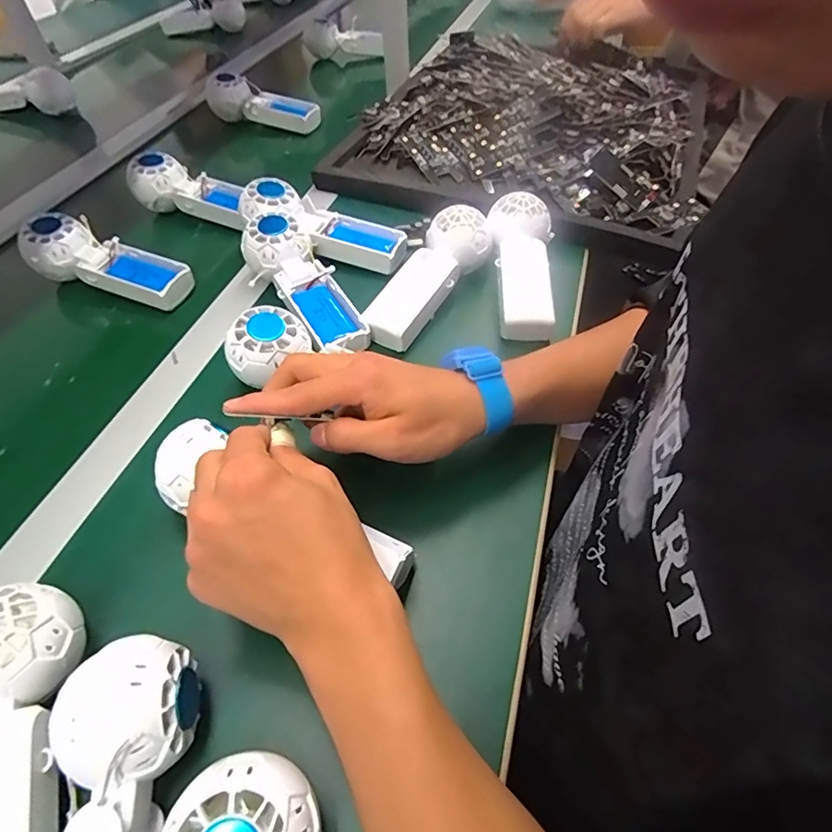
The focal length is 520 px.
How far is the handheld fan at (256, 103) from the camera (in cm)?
75.6
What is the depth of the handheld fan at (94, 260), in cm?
50.8
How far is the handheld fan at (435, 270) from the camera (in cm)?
48.4
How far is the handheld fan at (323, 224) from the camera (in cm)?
52.4
